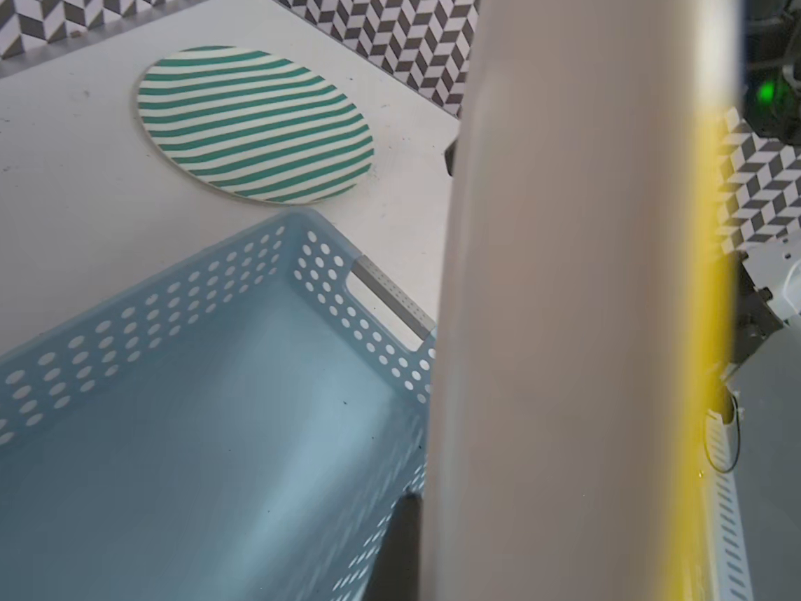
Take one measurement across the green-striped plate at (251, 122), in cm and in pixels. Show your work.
Actual span ~ 26.9 cm
Edge pixels: (138, 86), (371, 163)
Span in the image = sqrt((371 - 138)**2 + (163 - 86)**2) = 245 px
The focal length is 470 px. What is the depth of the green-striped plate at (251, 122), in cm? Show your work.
Depth = focal length * actual span / span in the image = 470 * 26.9 / 245 = 51.6 cm
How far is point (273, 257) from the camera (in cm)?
40.3
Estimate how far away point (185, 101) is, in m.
0.525
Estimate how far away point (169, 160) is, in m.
0.472
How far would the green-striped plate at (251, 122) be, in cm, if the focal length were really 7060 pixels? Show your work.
Depth = focal length * actual span / span in the image = 7060 * 26.9 / 245 = 775.2 cm
